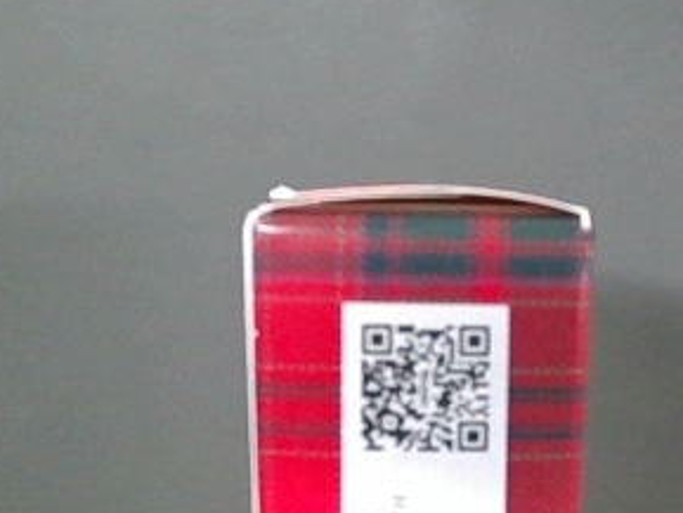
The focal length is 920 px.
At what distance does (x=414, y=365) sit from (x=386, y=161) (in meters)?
0.313

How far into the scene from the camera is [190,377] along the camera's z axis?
17.90 inches

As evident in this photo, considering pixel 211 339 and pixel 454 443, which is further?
pixel 211 339

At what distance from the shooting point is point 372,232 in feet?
0.373

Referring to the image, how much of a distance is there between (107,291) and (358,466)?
0.353 meters

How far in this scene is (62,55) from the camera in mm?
438

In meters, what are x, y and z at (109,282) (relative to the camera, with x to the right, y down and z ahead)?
(-0.107, 0.013, 0.453)

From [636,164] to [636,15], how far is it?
6.5cm

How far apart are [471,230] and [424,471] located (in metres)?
0.032

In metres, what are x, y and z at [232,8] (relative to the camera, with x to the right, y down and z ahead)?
(-0.046, -0.109, 0.423)

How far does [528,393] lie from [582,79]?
12.51 inches

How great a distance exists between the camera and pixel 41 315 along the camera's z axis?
1.511ft

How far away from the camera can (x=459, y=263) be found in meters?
0.112

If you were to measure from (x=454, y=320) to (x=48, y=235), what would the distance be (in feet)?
1.218

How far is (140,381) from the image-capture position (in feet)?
1.505

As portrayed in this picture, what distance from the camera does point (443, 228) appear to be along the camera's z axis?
0.112m

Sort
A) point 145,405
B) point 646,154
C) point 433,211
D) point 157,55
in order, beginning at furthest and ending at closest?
point 145,405 → point 157,55 → point 646,154 → point 433,211

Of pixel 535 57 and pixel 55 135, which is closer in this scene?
pixel 535 57

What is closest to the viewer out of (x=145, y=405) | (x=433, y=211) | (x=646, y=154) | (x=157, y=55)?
(x=433, y=211)

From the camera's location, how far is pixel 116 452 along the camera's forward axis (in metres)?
0.467

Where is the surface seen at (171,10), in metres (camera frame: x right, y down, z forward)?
(-0.073, -0.108, 0.427)

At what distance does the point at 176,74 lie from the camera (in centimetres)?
43.2

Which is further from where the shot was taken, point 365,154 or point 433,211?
point 365,154
